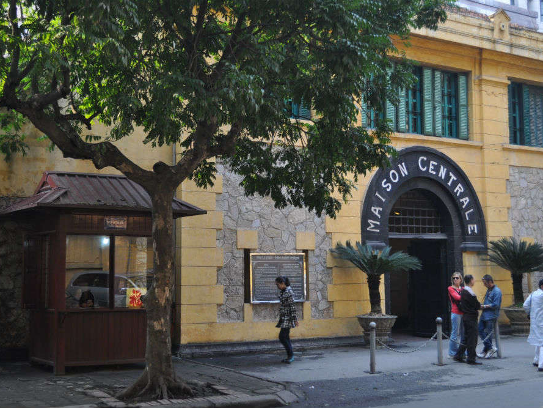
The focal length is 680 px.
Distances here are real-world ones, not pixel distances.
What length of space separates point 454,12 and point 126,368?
492 inches

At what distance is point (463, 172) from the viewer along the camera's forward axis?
1800cm

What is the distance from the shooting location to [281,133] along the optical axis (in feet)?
41.5

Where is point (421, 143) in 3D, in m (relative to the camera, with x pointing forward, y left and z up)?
(17.46, -3.87, 1.56)

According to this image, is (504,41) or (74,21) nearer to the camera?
(74,21)

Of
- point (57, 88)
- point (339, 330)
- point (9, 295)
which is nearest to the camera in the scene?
point (57, 88)

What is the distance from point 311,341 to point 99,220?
232 inches

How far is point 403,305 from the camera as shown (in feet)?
71.8

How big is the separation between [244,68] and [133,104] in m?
1.79

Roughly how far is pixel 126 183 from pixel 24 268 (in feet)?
8.07

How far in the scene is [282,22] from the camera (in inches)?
431

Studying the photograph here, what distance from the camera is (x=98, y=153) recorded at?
959cm

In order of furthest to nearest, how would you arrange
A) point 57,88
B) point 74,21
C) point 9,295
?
point 9,295 → point 57,88 → point 74,21

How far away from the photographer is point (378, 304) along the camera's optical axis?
15.4 metres

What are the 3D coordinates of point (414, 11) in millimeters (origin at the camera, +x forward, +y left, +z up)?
(11985, -2538, 3405)

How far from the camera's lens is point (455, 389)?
10.5 m

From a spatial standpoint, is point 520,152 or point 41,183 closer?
point 41,183

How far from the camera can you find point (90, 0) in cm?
888

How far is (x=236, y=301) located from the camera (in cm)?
1476

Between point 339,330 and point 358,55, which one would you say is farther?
point 339,330

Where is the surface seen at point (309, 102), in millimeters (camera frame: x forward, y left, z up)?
(11444, -651, 1715)

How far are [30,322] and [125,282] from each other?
77.4 inches

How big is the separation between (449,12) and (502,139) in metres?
3.79
